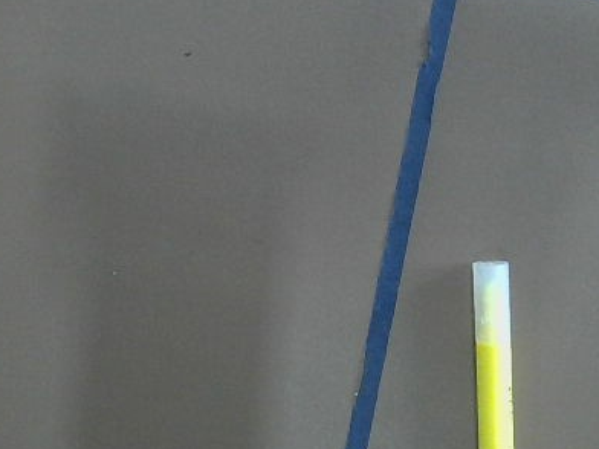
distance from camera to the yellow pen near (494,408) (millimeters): 318
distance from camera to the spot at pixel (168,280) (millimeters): 332
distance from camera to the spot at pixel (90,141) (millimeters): 330
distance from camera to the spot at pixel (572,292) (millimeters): 316
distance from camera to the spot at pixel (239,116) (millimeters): 324
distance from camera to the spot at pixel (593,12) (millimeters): 306
